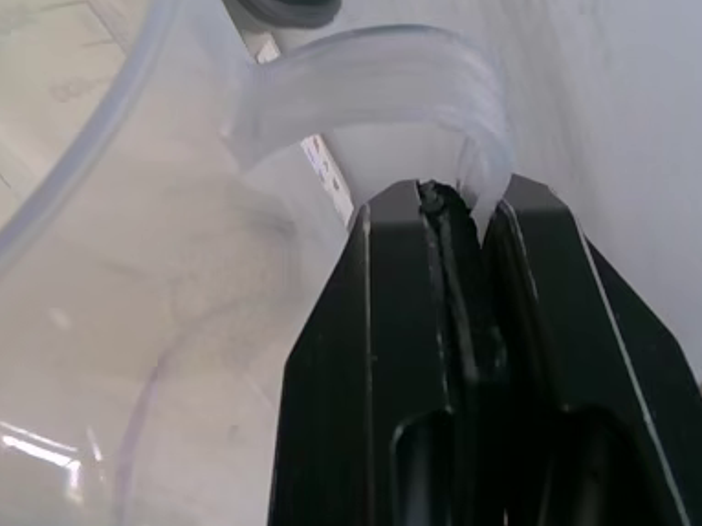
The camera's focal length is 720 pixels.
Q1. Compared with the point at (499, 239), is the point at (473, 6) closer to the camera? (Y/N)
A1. N

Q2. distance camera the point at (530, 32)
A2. It's roughly 680 mm from the lens.

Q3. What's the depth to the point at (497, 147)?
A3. Maybe 72 mm.

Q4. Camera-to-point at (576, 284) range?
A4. 63 mm or so.

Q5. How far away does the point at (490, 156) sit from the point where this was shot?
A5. About 70 mm from the camera.

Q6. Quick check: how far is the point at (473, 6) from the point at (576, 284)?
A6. Straight line: 669 mm.

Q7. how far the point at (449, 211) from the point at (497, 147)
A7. Roughly 8 mm.

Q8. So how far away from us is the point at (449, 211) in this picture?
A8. It's 75 mm away.

